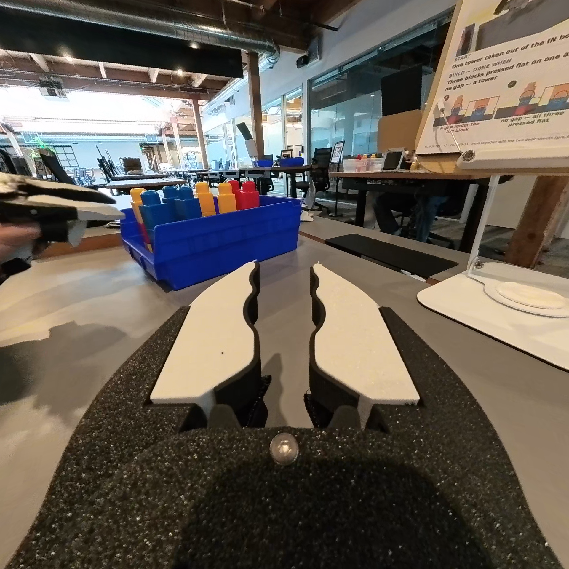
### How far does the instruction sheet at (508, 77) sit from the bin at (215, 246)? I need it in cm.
Estimated: 40.2 cm.

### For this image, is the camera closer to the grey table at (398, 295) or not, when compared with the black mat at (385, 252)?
Yes.

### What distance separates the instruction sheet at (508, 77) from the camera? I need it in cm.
Approximately 25.5 cm.

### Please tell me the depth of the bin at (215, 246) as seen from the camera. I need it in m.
Maybe 0.377 m.

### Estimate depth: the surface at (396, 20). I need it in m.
About 3.382 m.

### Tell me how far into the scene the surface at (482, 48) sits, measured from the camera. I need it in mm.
About 270 mm from the camera.

